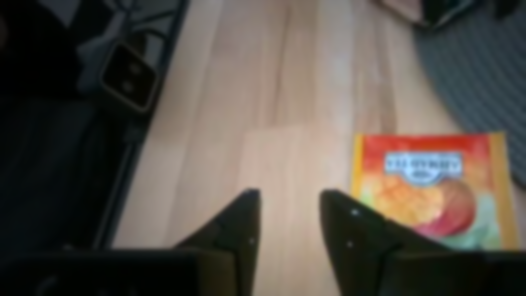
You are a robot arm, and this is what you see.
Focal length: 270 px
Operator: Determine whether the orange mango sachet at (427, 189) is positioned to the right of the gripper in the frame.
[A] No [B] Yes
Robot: [B] Yes
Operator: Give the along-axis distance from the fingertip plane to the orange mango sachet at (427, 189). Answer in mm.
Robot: 16 millimeters
